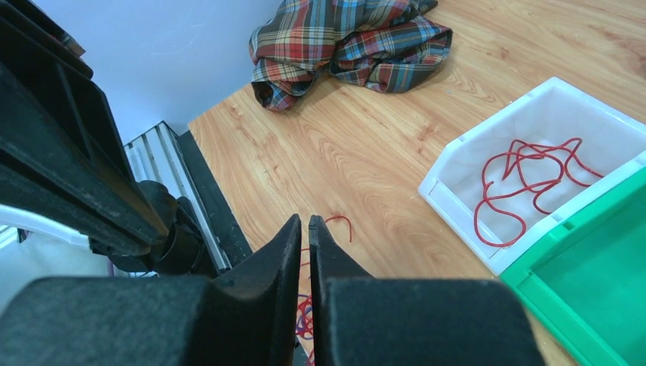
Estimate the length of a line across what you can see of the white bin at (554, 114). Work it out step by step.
Real span ≈ 18.6 cm
Edge pixels: (450, 226), (610, 107)
Apparent span = √((610 − 450)² + (226 − 107)²) = 199 px
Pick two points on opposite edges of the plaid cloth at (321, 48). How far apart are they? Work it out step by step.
Real span ≈ 30.6 cm
Edge pixels: (252, 59), (451, 29)
Apparent span = √((451 − 252)² + (59 − 29)²) = 201 px
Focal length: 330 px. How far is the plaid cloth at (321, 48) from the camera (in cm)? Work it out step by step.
Distance = focal length × real span ÷ apparent span = 330 × 30.6 ÷ 201 = 50.2 cm
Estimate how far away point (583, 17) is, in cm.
47.7
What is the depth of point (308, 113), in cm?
53.2
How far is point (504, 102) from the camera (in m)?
0.438
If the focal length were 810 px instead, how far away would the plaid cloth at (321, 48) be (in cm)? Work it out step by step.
Distance = focal length × real span ÷ apparent span = 810 × 30.6 ÷ 201 = 123.3 cm
